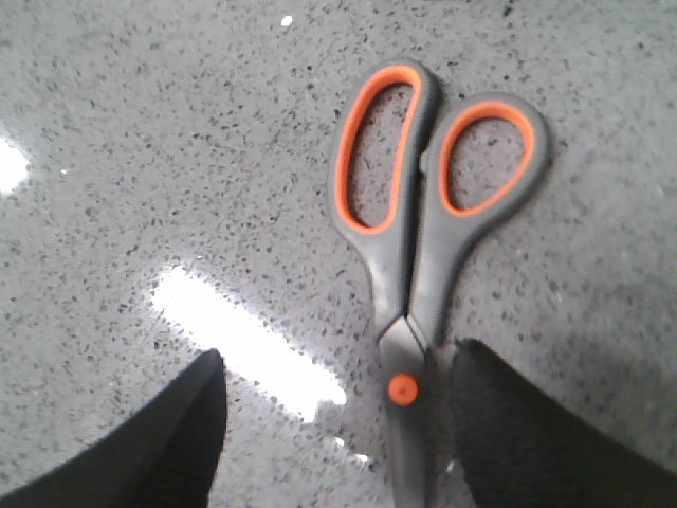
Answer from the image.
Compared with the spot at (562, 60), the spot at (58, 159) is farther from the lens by 4 centimeters.
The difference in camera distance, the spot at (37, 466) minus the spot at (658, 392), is 4 centimeters.
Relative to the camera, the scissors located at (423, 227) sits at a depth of 19 centimeters.
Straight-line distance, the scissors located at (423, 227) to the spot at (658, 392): 9 centimeters.
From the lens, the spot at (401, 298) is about 18 centimeters away.
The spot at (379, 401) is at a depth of 19 centimeters.
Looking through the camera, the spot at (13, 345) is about 22 centimeters away.
